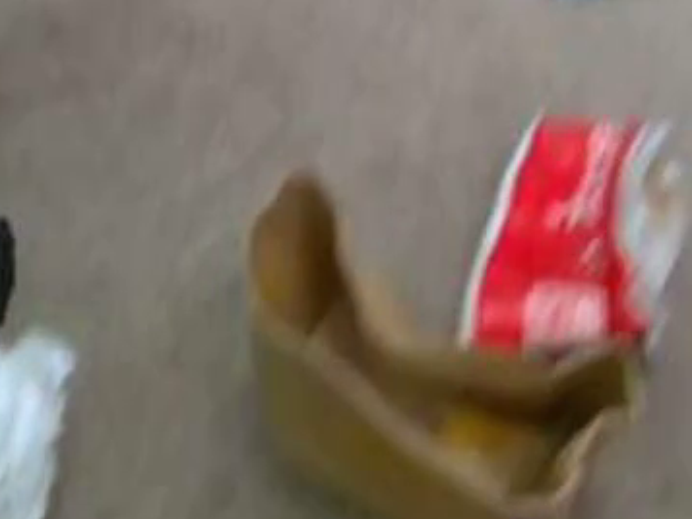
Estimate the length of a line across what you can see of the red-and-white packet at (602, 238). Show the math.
Actual span ≈ 9.8 cm
Opposite edges: (490, 221), (679, 251)
Span in the image = sqrt((679 - 490)^2 + (251 - 221)^2) = 191 px
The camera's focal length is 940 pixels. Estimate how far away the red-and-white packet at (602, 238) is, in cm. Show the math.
Distance from the camera = focal length * actual span / span in the image = 940 * 9.8 / 191 = 48.2 cm
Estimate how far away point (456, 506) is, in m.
0.357
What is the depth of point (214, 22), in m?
0.603
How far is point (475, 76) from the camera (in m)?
0.588
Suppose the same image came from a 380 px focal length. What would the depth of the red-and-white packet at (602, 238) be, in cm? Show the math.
Distance from the camera = focal length * actual span / span in the image = 380 * 9.8 / 191 = 19.5 cm
